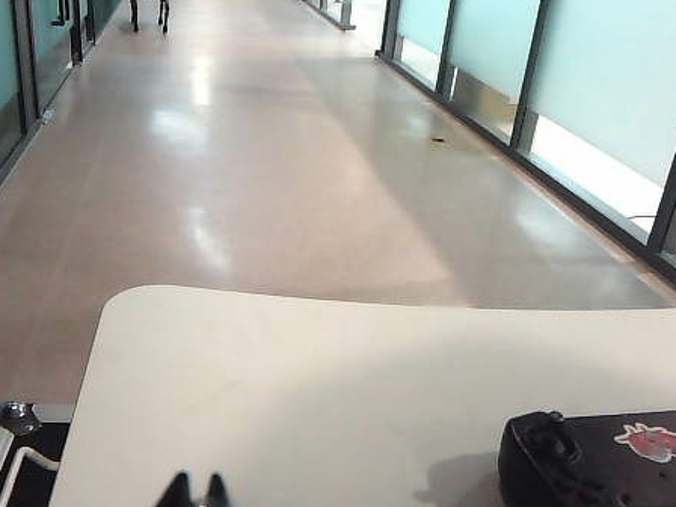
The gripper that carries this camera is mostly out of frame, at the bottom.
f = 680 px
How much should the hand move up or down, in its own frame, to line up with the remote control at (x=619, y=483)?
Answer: It's 0.233 metres down in the gripper's frame.
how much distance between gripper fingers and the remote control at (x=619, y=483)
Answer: I'd put it at 0.371 metres.
